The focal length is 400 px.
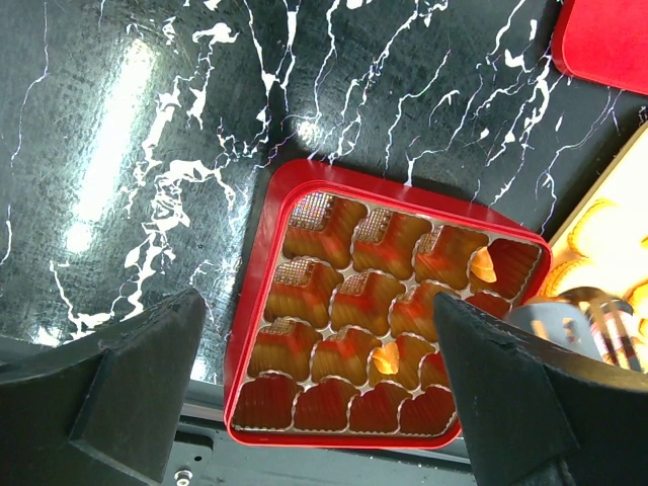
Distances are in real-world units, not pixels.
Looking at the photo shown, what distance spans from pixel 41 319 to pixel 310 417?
0.194 metres

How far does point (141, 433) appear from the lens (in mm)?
97

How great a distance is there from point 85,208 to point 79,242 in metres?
0.023

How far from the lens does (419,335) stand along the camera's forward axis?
281mm

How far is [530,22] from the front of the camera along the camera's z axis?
246mm

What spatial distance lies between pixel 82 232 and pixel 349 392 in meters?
0.209

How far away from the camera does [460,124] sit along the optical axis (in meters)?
0.264

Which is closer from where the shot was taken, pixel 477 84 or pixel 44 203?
pixel 44 203

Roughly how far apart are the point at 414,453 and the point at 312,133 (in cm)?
35.1

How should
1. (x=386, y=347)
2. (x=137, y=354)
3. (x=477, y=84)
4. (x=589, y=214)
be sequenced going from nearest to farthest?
(x=137, y=354) → (x=477, y=84) → (x=386, y=347) → (x=589, y=214)

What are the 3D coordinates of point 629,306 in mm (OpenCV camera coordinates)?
(279, 55, 359)

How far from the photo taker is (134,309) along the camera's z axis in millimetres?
266

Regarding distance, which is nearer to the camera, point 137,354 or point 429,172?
point 137,354

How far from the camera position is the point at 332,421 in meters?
0.292

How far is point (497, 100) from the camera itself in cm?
26.3

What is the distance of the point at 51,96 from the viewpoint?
206mm

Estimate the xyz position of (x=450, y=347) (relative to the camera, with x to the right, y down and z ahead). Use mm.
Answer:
(42, 34, 132)

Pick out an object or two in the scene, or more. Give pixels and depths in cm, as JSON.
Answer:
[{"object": "box", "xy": [395, 335], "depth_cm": 27.0}]
